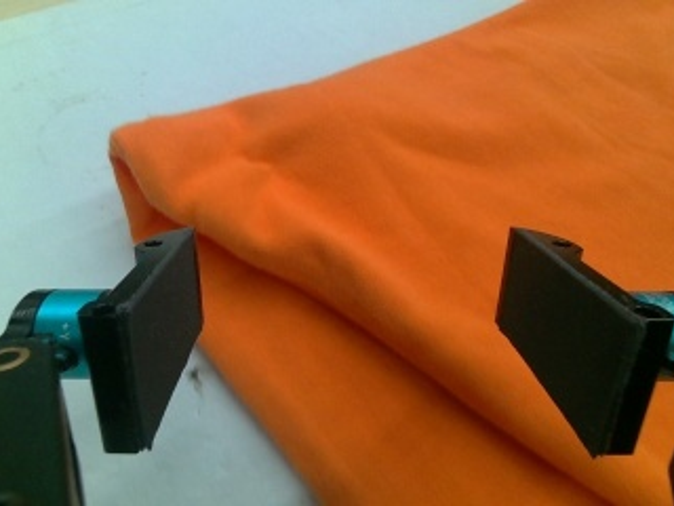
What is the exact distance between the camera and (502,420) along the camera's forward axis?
0.456 ft

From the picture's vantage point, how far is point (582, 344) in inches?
3.22

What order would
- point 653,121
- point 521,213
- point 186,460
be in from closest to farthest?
point 186,460, point 521,213, point 653,121

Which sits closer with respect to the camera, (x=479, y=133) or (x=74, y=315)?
(x=74, y=315)

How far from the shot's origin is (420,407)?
0.143 meters

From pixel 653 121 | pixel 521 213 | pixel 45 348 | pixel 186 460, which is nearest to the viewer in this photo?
pixel 45 348

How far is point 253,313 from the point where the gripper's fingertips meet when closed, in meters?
0.054

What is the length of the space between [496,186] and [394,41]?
12.3 cm

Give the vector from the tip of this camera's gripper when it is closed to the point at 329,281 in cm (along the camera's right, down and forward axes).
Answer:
(-0.5, 0.2, 4.0)

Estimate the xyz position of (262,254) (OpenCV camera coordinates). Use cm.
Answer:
(-2.6, 0.0, 15.5)

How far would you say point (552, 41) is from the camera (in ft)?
0.850

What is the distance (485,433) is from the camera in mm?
141

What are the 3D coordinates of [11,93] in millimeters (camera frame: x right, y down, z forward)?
(-159, -78, 212)

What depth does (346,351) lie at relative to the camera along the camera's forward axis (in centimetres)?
15.1

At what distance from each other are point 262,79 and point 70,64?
10.1cm

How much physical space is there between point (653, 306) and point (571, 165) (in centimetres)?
15.0

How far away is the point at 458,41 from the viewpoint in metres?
0.255

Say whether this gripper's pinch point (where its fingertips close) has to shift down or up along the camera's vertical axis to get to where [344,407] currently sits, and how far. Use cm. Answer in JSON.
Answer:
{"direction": "down", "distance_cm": 4.0}

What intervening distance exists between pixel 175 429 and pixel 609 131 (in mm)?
226

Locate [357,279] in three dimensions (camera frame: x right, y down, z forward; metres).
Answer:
(0.006, 0.009, 0.152)

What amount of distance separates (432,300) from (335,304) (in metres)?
0.032

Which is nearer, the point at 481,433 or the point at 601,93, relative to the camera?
the point at 481,433

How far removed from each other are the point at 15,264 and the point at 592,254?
0.217 metres

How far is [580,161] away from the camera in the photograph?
0.687ft

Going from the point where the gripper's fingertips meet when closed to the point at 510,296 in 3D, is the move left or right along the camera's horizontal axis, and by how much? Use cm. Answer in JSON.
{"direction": "right", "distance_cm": 3.7}

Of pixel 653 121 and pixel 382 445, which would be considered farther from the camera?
pixel 653 121

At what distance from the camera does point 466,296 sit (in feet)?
0.529
